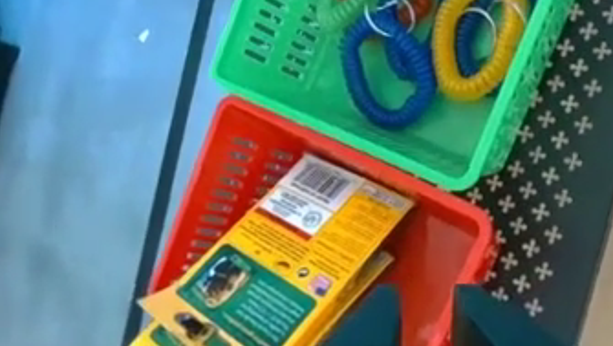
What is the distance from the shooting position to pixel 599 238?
0.229 meters

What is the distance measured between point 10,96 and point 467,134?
2.692 metres

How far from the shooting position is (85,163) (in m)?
2.204

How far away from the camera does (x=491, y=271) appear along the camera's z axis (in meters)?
0.253

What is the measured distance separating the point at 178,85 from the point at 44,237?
2.713 feet

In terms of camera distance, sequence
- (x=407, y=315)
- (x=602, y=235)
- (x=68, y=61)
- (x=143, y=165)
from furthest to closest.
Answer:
(x=68, y=61) > (x=143, y=165) > (x=407, y=315) > (x=602, y=235)

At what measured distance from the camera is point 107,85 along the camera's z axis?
7.231 ft

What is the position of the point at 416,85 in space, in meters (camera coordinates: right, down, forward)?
(0.052, -0.041, 0.277)

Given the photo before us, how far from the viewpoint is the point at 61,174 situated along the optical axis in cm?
228.3

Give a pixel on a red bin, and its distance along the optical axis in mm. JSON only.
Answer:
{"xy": [445, 240], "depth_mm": 267}

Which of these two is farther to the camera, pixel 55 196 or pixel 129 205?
pixel 55 196

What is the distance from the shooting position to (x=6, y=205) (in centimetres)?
249.1

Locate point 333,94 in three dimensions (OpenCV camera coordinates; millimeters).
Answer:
(15, -41, 313)

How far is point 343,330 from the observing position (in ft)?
0.273

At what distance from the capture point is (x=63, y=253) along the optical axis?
86.72 inches

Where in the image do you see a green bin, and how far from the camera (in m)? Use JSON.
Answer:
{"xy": [407, 22], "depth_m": 0.288}

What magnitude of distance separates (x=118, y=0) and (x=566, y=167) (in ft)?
7.350

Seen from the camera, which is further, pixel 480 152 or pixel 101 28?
pixel 101 28

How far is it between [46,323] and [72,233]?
0.342 meters
